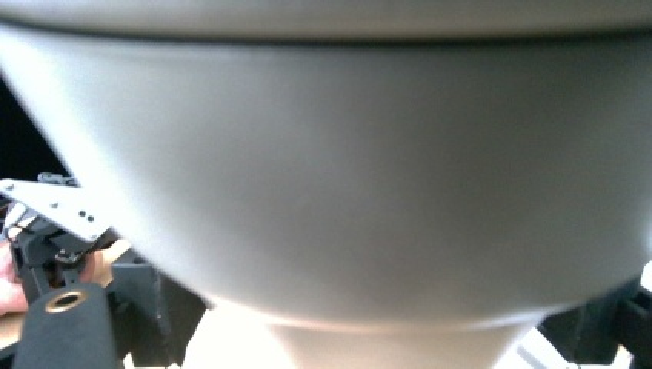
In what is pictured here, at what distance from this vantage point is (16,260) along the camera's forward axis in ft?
0.92

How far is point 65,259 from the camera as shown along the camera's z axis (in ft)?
0.97

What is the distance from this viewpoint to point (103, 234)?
32.4cm

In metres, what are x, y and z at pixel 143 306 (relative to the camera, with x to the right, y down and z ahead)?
(-0.041, 0.028, 0.075)

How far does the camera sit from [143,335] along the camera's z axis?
0.08 metres

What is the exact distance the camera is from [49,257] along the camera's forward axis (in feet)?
0.95

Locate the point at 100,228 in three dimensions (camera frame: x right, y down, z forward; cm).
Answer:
(-21.2, 4.2, 31.4)

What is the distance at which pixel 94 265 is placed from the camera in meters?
0.32

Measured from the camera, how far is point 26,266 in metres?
0.28

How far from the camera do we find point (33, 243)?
28.2cm

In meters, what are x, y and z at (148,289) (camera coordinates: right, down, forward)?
(-0.039, 0.023, 0.073)

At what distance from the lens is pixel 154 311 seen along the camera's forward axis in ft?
0.25
